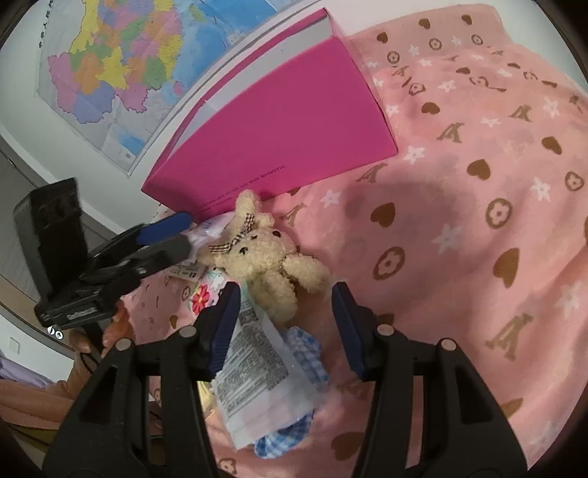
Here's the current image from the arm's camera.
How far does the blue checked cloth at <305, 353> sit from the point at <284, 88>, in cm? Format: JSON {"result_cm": 15.5}
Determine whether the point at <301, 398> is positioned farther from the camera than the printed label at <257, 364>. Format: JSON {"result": false}
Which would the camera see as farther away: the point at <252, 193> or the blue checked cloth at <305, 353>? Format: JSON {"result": "point at <252, 193>"}
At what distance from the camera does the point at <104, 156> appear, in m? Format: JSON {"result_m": 0.630}
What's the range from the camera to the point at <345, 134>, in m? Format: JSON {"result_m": 0.153}
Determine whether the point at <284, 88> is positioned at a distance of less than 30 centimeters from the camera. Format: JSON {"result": true}
